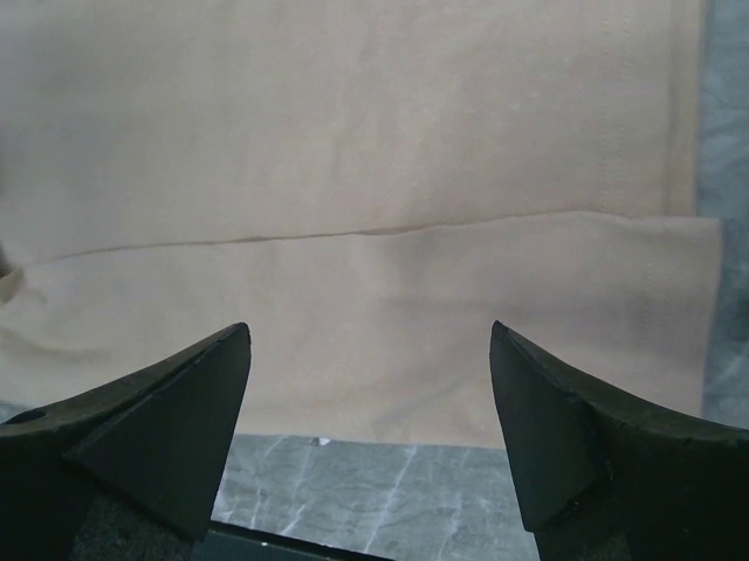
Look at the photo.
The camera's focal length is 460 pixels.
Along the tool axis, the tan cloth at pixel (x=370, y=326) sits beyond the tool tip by 4.4 centimeters.
